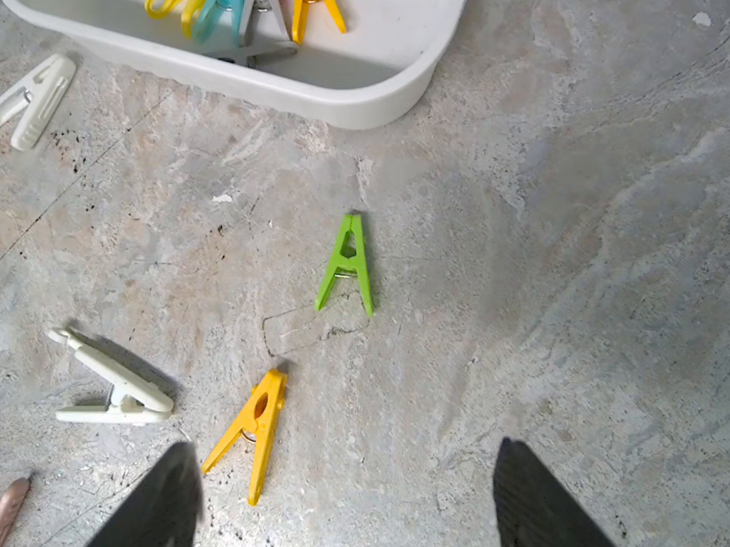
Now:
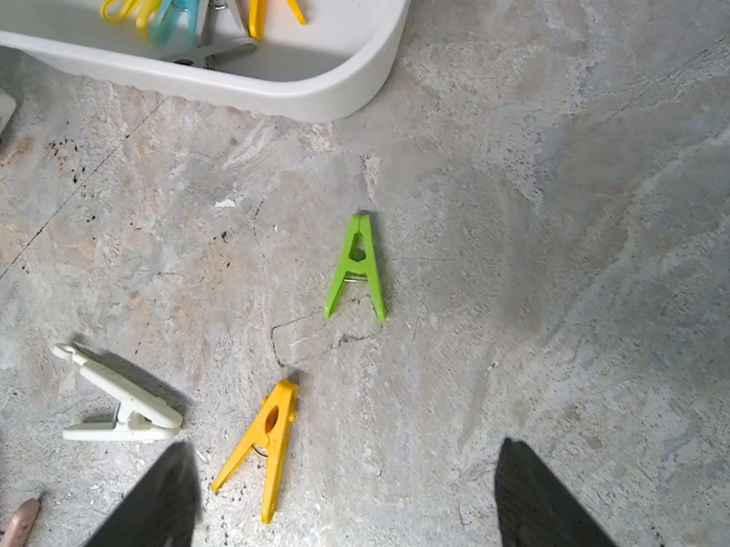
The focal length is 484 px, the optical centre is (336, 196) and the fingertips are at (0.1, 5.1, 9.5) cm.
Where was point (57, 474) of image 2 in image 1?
[48, 455]
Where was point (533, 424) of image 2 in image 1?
[508, 417]
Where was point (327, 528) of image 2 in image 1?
[310, 511]
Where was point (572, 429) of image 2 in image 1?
[544, 422]
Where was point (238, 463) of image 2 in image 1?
[226, 448]
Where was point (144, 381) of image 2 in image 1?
[137, 367]
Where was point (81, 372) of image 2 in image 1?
[76, 356]
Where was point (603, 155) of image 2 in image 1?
[582, 167]
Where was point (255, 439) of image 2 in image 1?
[244, 425]
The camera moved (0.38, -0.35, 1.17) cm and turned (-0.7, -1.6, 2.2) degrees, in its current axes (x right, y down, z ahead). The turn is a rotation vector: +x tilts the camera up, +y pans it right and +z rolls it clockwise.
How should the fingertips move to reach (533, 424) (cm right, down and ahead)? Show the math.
Same point in image 1: (508, 417)
Lens distortion: small
With the camera's turn undone = (508, 417) rotated by (0.7, 1.6, -2.2) degrees = (531, 405)
Shift in y = 405 - 424 = -19 px
Pixels from centre = 405 - 196 = 209 px
Depth = (focal length * move down - pixels from centre * move ahead) / shift = (484 * (-0.35) - 209 * 1.17) / (-19) = (-169.4 - 244.53) / (-19) = -413.93 / (-19) = 21.8 cm
Right of the camera: about 8.9 cm
Down from the camera: about 9.6 cm
Offset = (right, down, depth) - fingertips = (8.9, 9.6, 21.8) - (0.1, 5.1, 9.5) = (8.8, 4.5, 12.3) cm
If I closed now, would that point be between the fingertips? no
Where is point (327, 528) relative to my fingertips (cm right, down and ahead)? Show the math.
Same point in image 1: (310, 511)
Lens distortion: small
With the camera's turn undone = (310, 511) rotated by (0.7, 1.6, -2.2) degrees = (336, 503)
Shift in y = 503 - 528 = -25 px
Pixels from centre = 503 - 196 = 307 px
Depth = (focal length * move down - pixels from centre * move ahead) / shift = (484 * (-0.35) - 307 * 1.17) / (-25) = (-169.4 - 359.19) / (-25) = -528.59 / (-25) = 21.1 cm
Right of the camera: about -0.4 cm
Down from the camera: about 13.6 cm
Offset = (right, down, depth) - fingertips = (-0.4, 13.6, 21.1) - (0.1, 5.1, 9.5) = (-0.5, 8.5, 11.6) cm
If I closed now, would that point be between the fingertips? no
